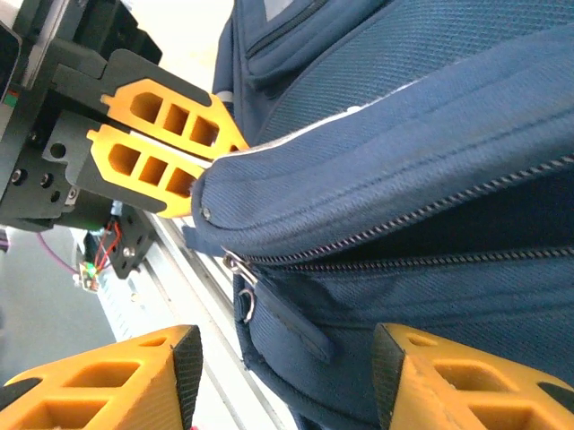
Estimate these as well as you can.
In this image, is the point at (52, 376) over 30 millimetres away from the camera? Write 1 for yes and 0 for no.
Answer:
1
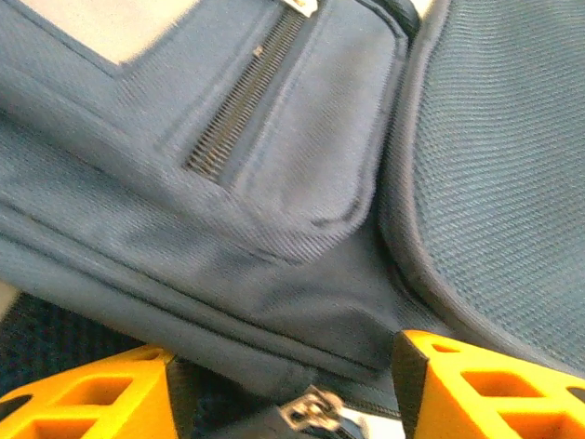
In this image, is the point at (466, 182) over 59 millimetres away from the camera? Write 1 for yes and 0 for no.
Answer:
1
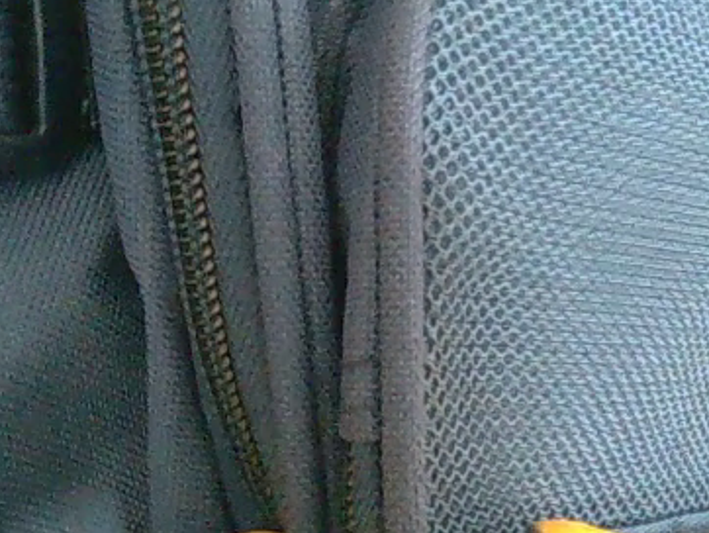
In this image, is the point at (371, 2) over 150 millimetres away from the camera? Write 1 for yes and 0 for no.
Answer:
0
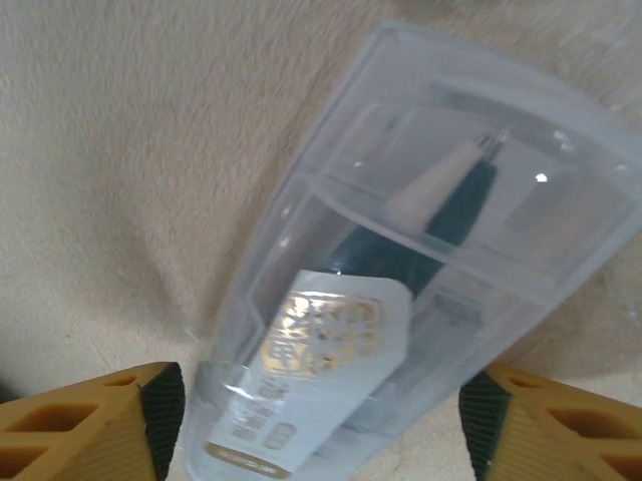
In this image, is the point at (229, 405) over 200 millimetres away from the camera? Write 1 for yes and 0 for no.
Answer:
0
